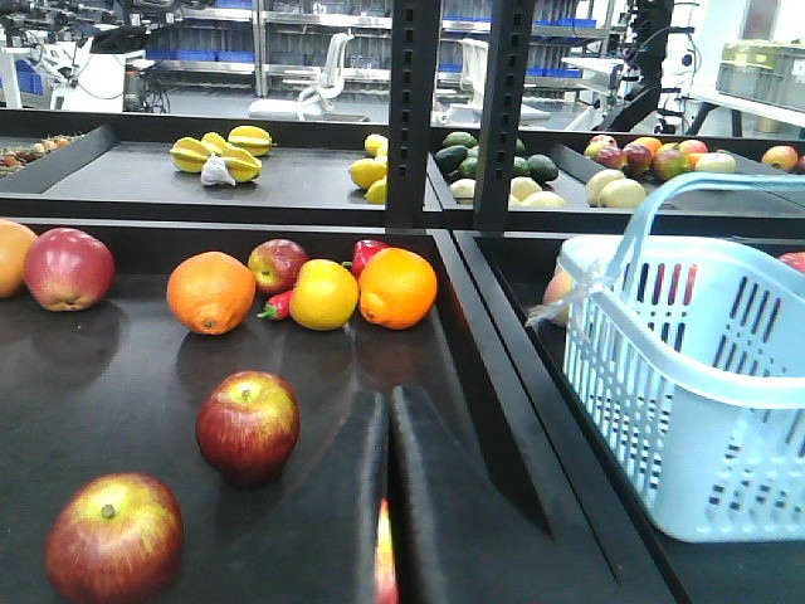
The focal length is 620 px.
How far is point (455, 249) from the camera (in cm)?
81.8
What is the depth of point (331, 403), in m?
0.599
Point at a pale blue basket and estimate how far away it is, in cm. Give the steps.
Location: (679, 429)
Endpoints: (671, 181), (671, 536)
Span in the image = 536 − 181 = 355 px
Real span ≈ 25.5 cm
Depth = focal length × real span ÷ span in the image = 620 × 25.5 ÷ 355 = 44.5 cm
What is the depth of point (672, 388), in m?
0.433
